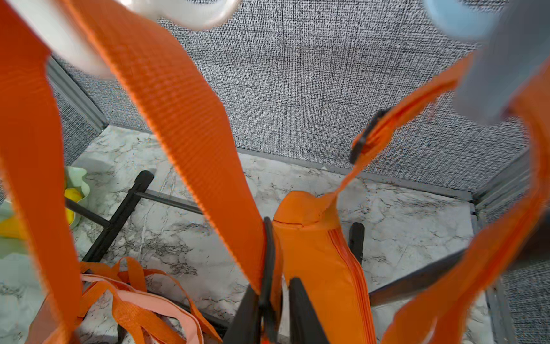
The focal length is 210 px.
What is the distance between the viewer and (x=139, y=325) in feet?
1.365

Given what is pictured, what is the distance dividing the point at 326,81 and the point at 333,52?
0.180 feet

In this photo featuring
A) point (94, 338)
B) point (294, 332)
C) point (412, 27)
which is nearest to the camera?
point (294, 332)

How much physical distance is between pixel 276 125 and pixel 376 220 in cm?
32.9

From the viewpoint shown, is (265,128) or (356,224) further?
(265,128)

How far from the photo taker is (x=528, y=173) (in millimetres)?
412

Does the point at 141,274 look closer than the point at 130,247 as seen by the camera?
Yes

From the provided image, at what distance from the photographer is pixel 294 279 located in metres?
0.088

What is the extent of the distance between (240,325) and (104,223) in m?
0.606

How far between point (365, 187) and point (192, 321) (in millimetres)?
472

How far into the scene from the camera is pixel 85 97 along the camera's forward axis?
0.706 meters

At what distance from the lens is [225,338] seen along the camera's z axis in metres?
0.062

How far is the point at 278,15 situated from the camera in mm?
364

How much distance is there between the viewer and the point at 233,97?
537 millimetres

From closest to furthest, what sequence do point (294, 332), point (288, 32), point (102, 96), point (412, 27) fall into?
point (294, 332), point (412, 27), point (288, 32), point (102, 96)

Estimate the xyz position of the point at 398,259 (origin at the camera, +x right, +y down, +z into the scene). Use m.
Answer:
(0.263, 0.172, 0.455)

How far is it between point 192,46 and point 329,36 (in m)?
0.290

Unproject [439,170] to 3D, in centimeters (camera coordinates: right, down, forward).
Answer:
(39.5, -0.4, 51.0)

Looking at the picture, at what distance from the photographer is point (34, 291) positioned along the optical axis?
479 millimetres

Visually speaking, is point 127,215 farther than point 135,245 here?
Yes

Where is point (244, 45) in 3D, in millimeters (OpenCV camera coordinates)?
(-60, -235, 425)

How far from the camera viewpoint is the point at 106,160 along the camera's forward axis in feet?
2.240

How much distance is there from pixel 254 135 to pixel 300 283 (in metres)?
0.553
